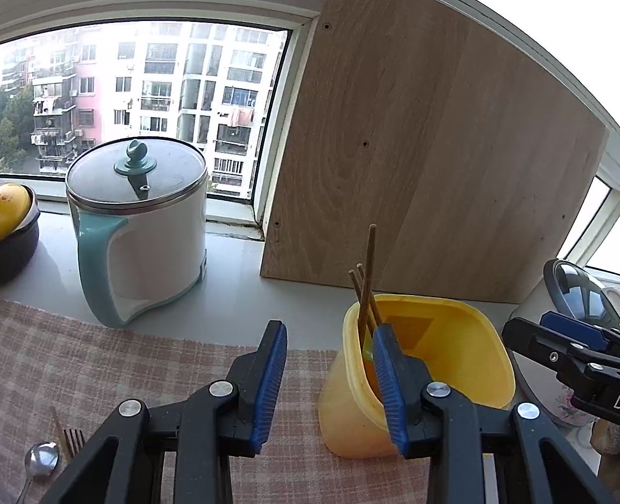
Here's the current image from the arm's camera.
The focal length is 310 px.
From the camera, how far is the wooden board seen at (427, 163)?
35.6 cm
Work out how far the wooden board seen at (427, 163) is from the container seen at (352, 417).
30.5 cm
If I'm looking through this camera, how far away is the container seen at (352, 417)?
19.9 cm
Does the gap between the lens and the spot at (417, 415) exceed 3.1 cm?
yes
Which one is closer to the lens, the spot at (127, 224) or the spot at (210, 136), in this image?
the spot at (127, 224)
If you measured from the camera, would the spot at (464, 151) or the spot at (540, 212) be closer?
the spot at (464, 151)
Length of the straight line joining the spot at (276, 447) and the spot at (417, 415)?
23.7 cm
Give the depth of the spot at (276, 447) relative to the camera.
24.9 cm
